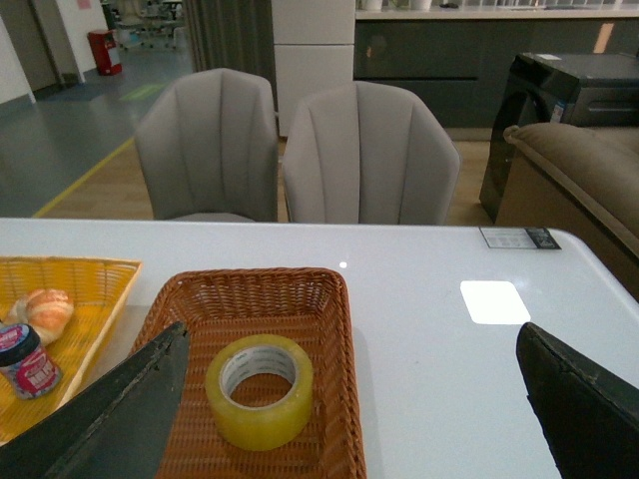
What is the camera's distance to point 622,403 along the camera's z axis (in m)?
0.070

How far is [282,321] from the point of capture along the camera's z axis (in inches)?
21.52

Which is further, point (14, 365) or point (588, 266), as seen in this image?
point (588, 266)

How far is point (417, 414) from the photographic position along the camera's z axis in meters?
0.451

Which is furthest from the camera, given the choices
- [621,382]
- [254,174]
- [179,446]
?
[254,174]

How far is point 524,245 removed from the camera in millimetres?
750

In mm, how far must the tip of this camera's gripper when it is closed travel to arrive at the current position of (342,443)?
307

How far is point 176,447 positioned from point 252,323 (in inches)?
7.09

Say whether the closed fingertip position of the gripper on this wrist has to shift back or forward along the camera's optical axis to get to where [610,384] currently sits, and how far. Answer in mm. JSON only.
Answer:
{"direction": "back", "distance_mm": 26}

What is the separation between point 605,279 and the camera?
0.674 m

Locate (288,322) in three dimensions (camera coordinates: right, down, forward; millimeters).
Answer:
(-44, 108, 547)

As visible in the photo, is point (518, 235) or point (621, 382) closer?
point (621, 382)

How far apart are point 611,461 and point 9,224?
1023mm

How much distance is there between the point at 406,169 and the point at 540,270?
460 millimetres

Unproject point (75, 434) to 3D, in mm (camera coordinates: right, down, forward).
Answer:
(-39, 31, 63)

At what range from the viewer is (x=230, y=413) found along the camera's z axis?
0.378 m

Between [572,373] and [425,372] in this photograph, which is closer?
[572,373]

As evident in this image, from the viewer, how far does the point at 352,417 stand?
36.9 centimetres

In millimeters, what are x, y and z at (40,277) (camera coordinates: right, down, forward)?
(-419, 50, 591)

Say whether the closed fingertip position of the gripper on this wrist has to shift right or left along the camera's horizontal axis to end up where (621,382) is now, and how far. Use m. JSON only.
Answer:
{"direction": "right", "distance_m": 0.050}

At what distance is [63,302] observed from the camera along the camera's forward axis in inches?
21.03

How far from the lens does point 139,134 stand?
116.3 centimetres

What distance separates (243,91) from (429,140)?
52.8 cm

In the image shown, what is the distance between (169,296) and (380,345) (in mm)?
287

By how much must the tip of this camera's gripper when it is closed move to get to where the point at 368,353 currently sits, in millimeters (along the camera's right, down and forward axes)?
(56, 120, 417)

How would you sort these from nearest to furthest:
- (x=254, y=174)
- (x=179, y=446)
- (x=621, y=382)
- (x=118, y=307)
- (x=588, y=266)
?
(x=621, y=382) → (x=179, y=446) → (x=118, y=307) → (x=588, y=266) → (x=254, y=174)
